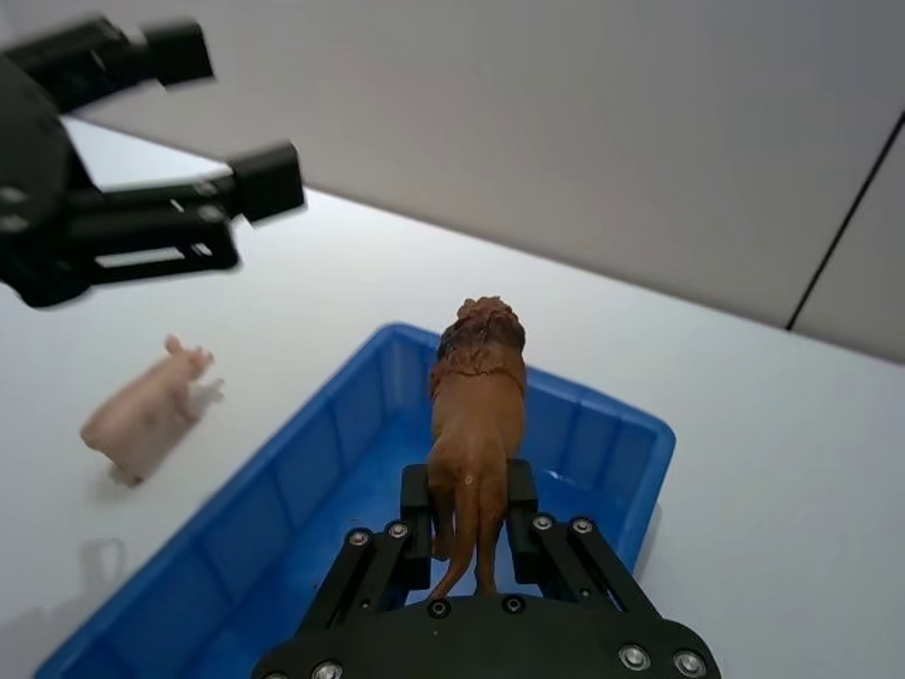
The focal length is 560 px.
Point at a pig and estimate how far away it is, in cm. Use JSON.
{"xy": [149, 410], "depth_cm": 33.6}
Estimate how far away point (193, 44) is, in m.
0.190
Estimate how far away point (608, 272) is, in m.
0.527
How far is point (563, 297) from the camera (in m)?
0.494
